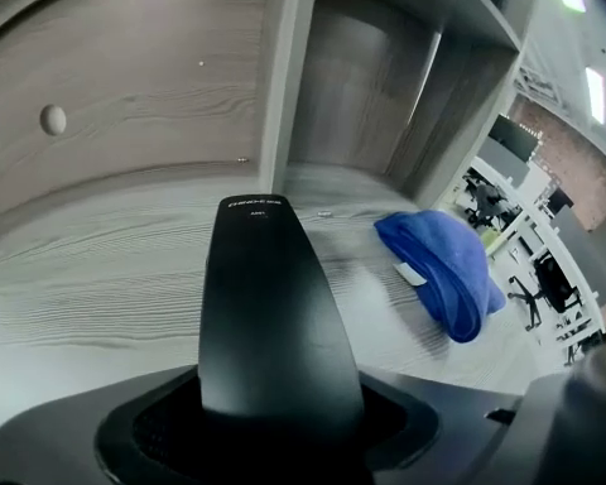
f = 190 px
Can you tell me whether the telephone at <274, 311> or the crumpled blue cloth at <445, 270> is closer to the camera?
The telephone
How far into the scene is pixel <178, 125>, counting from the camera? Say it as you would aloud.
Twenty-one centimetres
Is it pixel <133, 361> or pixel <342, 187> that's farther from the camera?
Pixel <342, 187>
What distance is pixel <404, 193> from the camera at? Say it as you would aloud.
Thirty-three centimetres
